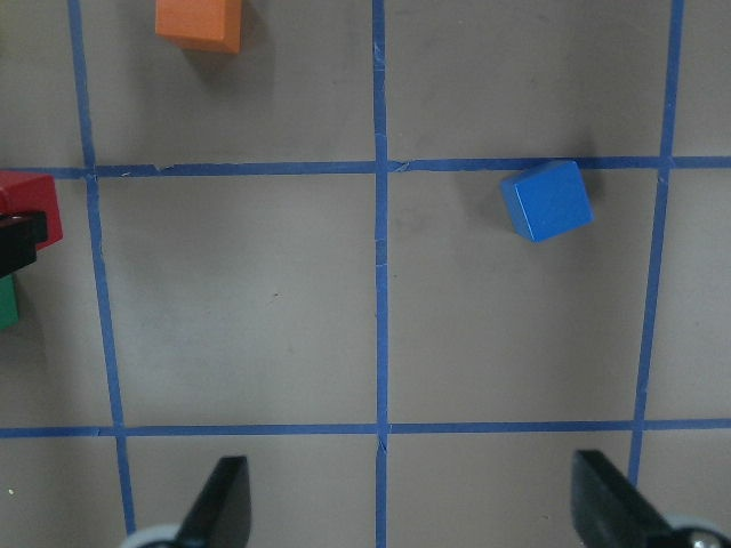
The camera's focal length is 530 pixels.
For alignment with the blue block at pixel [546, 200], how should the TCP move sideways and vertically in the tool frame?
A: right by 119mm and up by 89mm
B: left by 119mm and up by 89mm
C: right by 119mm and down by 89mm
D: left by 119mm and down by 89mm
A
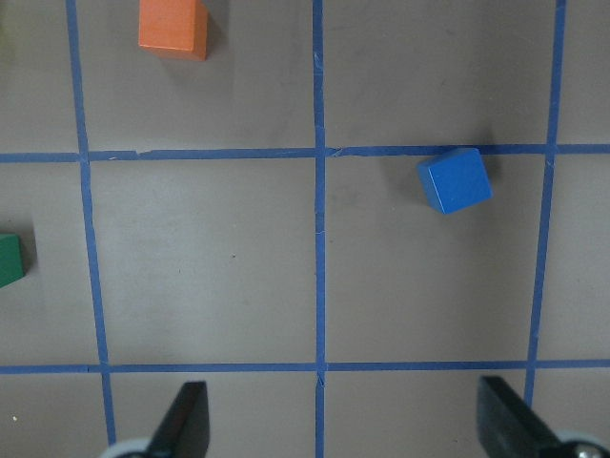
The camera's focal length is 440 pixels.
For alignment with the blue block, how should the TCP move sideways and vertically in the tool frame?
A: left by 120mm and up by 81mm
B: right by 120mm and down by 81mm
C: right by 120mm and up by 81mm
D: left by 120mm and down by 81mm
C
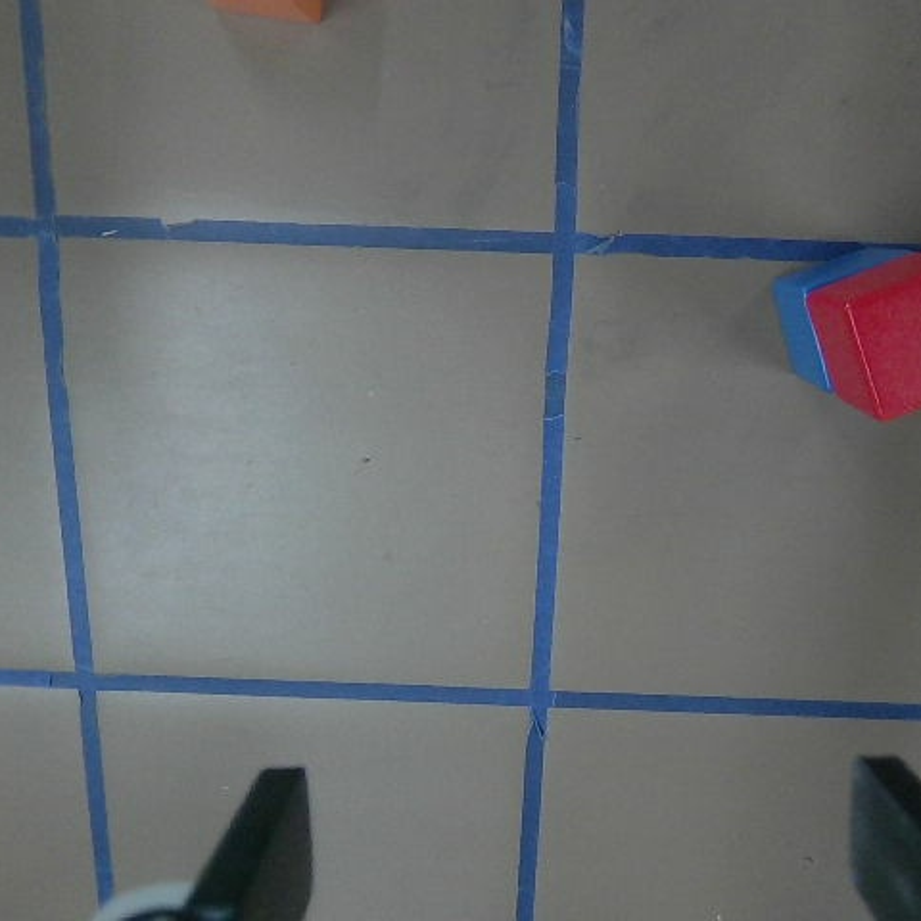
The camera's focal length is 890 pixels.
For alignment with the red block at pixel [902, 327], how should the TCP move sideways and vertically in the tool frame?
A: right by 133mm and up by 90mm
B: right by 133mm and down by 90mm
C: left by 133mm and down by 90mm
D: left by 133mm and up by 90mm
A
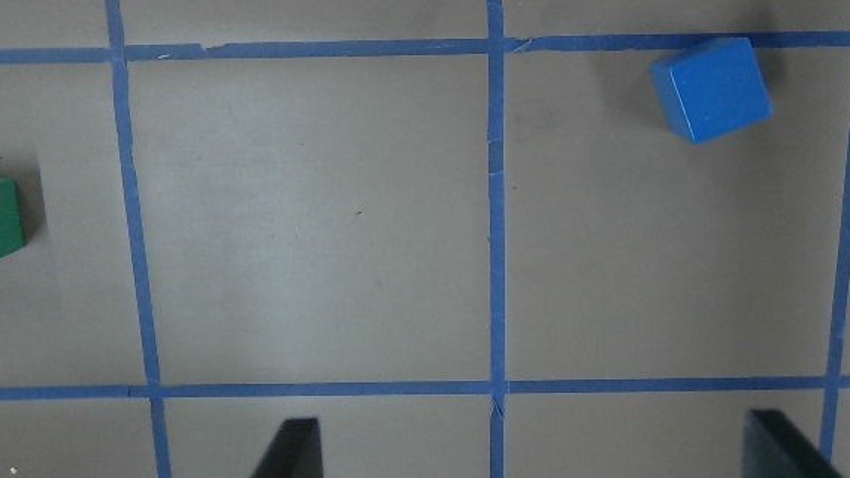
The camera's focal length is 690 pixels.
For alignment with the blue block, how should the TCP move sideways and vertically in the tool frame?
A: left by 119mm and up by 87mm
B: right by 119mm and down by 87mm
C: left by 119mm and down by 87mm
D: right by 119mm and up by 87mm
D
